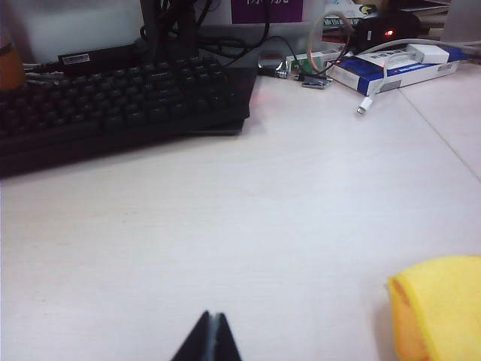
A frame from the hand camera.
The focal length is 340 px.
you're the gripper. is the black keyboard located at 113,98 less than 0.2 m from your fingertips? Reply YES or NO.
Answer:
NO
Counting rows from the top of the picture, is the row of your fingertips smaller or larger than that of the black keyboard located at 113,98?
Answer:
larger
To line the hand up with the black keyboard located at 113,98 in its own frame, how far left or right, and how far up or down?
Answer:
0.151 m left / 0.032 m down
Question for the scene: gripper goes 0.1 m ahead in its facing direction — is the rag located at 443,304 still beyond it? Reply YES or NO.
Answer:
NO
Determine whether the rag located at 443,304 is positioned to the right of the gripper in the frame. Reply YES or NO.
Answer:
YES
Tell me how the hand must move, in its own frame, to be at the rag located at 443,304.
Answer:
0.122 m right / 0.079 m down / 0.075 m forward
